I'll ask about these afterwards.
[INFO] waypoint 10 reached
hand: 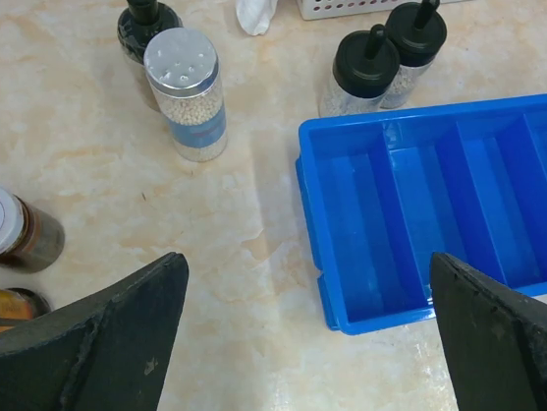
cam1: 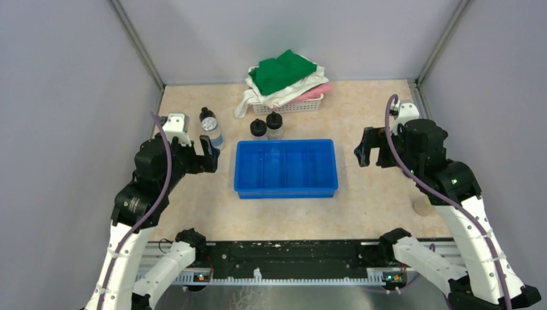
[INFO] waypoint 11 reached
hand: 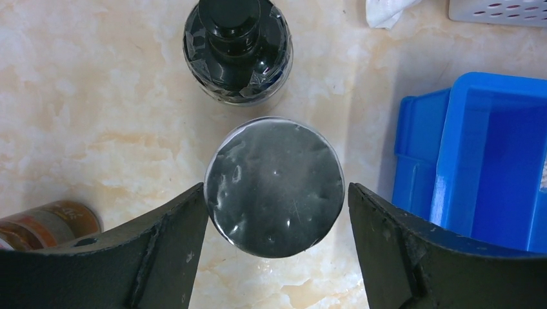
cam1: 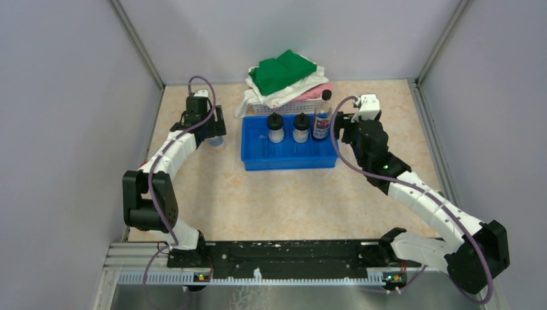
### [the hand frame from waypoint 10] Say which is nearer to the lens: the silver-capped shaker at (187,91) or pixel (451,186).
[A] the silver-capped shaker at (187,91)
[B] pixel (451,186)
A

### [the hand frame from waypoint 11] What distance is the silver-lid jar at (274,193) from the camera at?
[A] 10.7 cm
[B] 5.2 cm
A

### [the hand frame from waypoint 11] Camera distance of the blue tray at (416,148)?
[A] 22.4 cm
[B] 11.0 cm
A

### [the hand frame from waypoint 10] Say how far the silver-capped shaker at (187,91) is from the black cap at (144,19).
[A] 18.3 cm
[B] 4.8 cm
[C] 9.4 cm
C

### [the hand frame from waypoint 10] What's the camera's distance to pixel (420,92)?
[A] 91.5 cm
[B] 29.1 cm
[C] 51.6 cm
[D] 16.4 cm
C

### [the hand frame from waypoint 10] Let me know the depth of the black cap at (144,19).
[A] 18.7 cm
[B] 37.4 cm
B

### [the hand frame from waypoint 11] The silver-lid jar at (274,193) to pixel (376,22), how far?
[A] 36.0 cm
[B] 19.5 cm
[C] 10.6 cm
B

